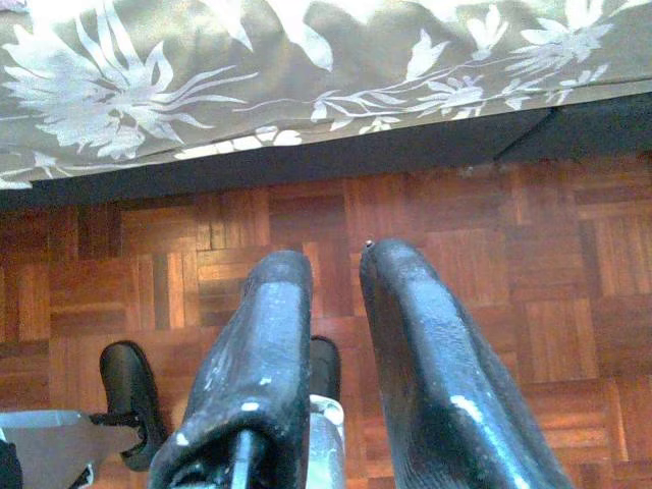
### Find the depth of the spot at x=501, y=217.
718 mm

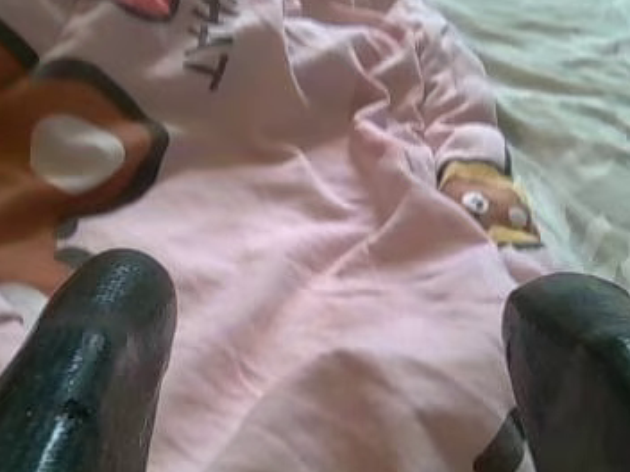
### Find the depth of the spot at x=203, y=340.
253 mm

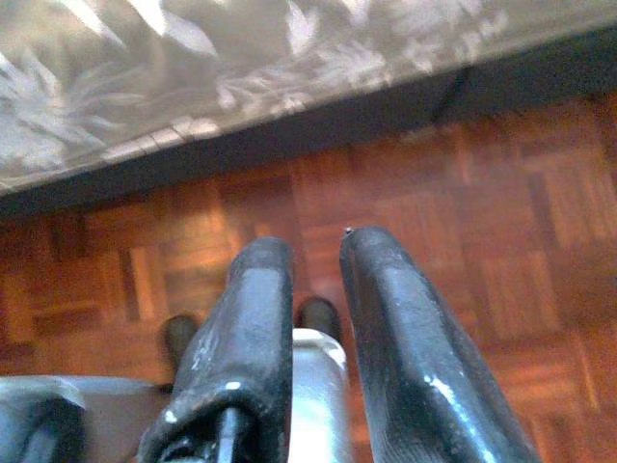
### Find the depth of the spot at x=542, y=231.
672 mm

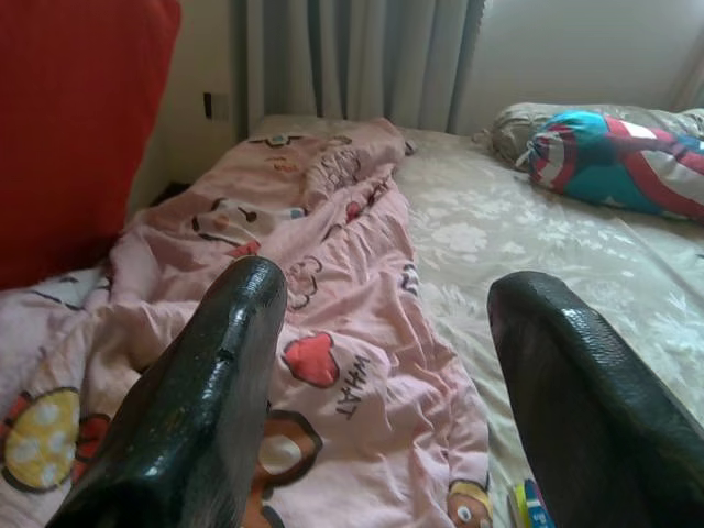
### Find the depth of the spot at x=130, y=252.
662 mm

